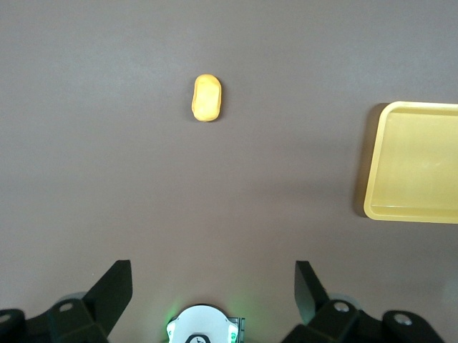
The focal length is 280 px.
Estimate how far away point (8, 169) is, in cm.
64.6
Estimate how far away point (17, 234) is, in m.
0.69
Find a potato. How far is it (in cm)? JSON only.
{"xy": [207, 98], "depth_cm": 55.4}
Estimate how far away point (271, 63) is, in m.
0.57
